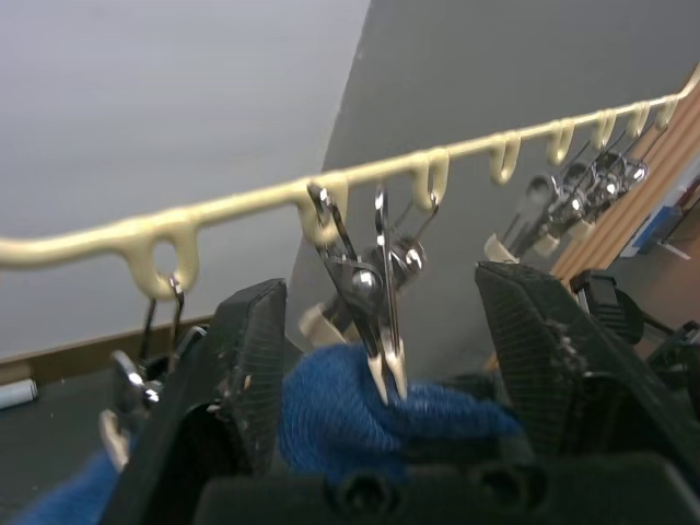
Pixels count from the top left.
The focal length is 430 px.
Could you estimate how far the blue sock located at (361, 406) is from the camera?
4.3in
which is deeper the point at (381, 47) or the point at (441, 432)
The point at (381, 47)
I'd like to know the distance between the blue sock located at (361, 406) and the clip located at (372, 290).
1.3in
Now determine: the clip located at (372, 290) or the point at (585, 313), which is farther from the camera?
The clip located at (372, 290)
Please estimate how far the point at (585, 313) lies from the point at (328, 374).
2.5in
